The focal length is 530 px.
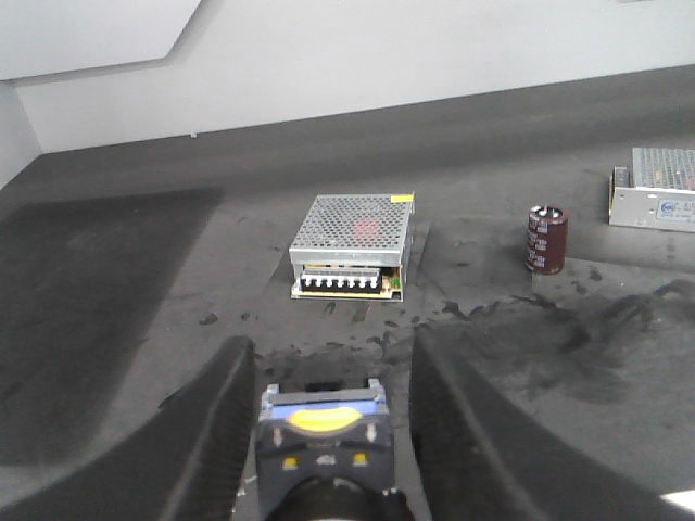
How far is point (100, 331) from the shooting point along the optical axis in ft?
1.503

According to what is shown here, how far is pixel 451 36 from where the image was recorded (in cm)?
86.2

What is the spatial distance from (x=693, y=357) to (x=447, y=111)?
0.574 metres

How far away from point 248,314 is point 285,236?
132 mm

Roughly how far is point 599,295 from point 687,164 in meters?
0.193

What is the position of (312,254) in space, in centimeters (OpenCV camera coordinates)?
(-1.9, 1.5, 45.4)

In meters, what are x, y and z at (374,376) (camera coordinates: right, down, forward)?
(0.027, 0.097, 0.372)

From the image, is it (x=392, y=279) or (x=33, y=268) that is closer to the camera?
(x=392, y=279)

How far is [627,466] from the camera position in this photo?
0.962 ft

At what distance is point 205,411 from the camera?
8.4 cm

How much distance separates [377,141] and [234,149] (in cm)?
22.1

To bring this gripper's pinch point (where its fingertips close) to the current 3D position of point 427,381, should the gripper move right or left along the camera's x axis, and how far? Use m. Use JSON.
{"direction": "right", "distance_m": 0.017}

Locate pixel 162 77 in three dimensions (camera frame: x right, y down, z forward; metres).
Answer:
(-0.276, -0.255, 0.864)

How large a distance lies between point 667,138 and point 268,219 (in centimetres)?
49.6

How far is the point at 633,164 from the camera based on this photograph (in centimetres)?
52.3

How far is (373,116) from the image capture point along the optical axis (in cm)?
87.8

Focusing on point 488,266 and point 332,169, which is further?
point 332,169

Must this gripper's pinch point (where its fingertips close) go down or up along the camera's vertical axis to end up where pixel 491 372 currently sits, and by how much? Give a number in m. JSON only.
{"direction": "down", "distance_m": 0.062}

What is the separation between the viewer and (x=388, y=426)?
0.108 m

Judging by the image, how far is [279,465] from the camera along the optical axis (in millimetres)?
105

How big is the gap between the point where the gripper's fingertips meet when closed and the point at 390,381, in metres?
0.259

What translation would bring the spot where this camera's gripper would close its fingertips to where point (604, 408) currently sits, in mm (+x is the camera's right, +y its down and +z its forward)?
(163, 74, 207)

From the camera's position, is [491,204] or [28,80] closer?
[491,204]

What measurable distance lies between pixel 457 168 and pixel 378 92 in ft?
0.986

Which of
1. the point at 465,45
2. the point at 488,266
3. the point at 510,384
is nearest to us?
the point at 510,384

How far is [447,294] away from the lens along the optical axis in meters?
0.444

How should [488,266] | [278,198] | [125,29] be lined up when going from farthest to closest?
[125,29] > [278,198] > [488,266]
